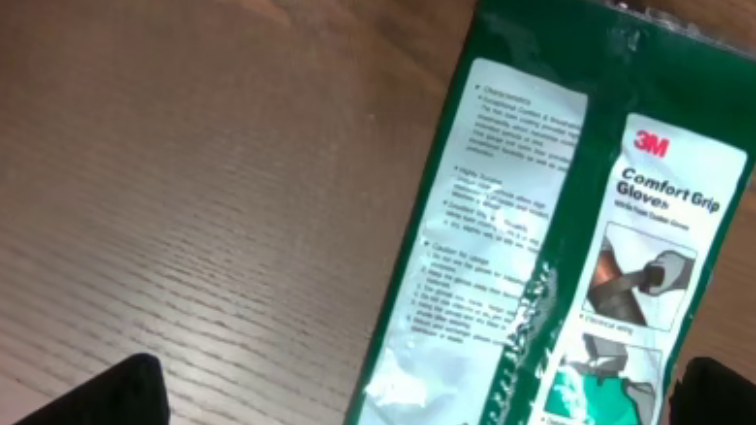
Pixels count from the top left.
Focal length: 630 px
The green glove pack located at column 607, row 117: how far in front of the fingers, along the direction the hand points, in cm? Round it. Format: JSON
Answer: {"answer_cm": 18}
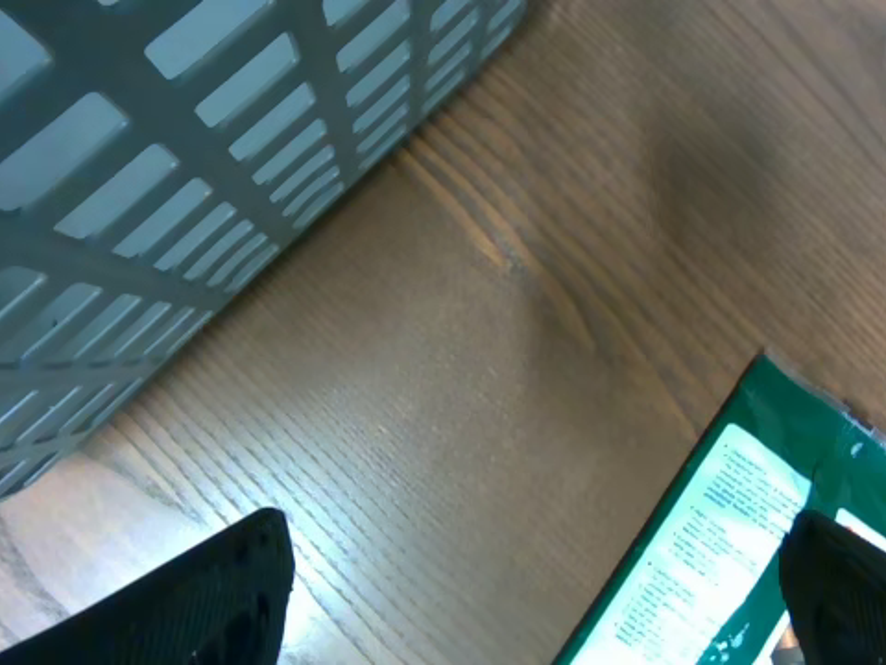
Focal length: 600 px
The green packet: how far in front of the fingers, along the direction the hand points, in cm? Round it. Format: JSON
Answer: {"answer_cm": 13}
